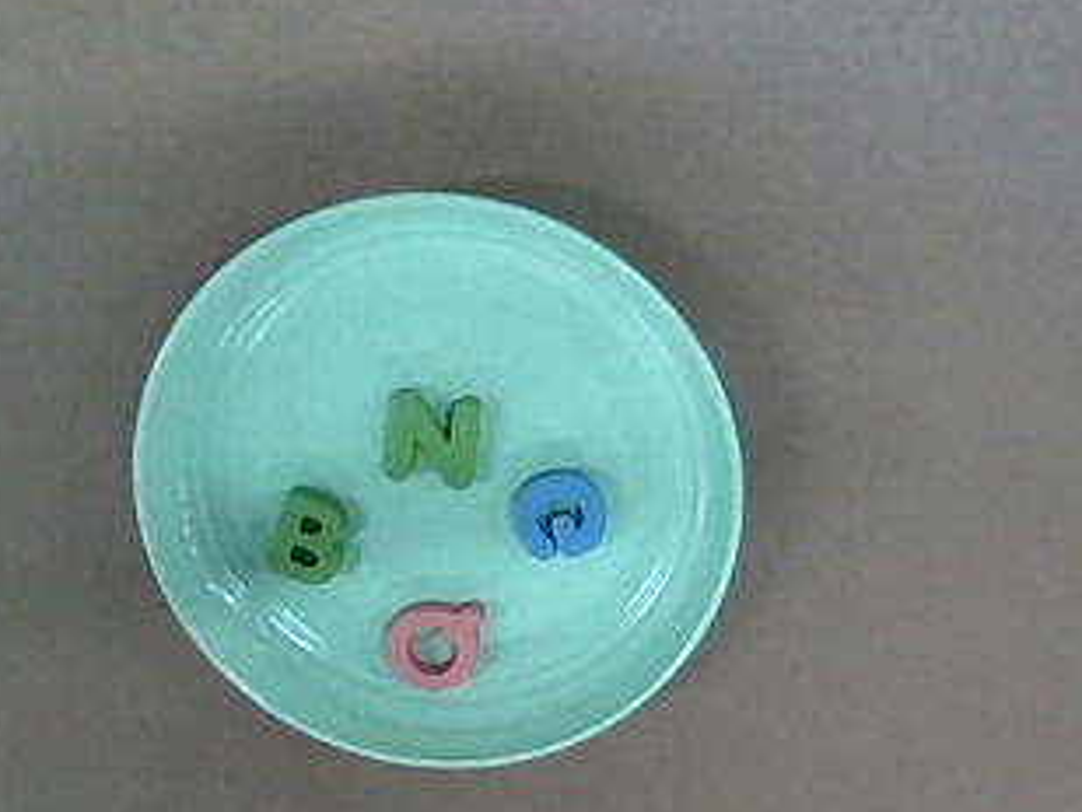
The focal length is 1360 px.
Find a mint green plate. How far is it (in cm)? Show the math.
Pixel: (456, 295)
Edges: (134, 479), (740, 479)
Size in pixels = 740 - 134 = 606 px
Physical size: about 19.8 cm
Depth = focal length * physical size / size in pixels = 1360 * 19.8 / 606 = 44.4 cm
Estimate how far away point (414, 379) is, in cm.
45.2
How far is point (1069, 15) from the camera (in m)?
0.423
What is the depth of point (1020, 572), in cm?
48.6
